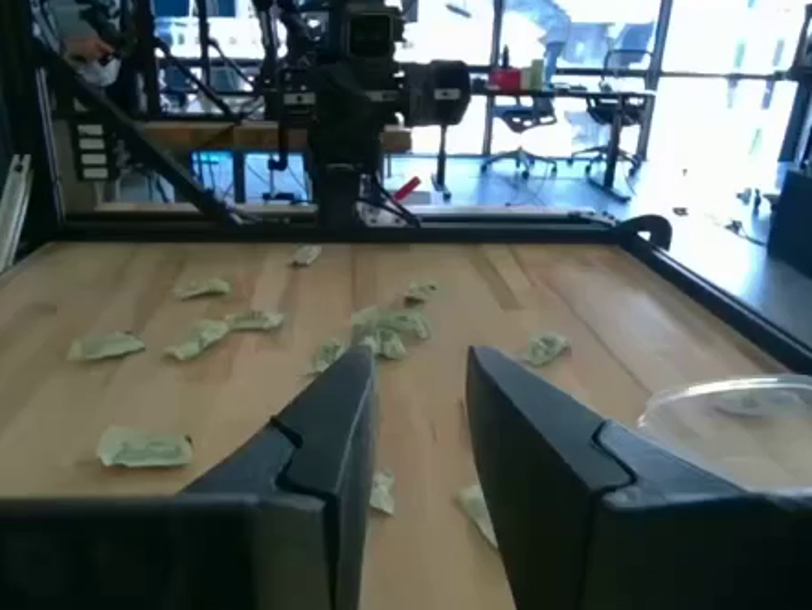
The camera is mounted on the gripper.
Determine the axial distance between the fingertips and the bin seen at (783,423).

roughly 248 millimetres

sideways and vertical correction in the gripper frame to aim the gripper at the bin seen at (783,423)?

right 266 millimetres, then down 179 millimetres

